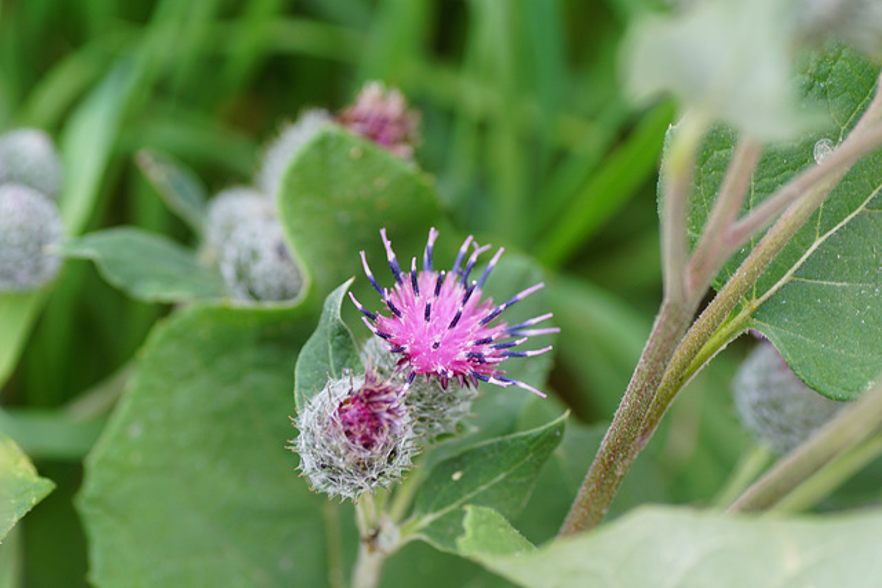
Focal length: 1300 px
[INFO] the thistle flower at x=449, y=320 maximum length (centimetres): 3.5
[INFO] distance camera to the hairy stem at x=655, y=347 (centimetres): 17.9
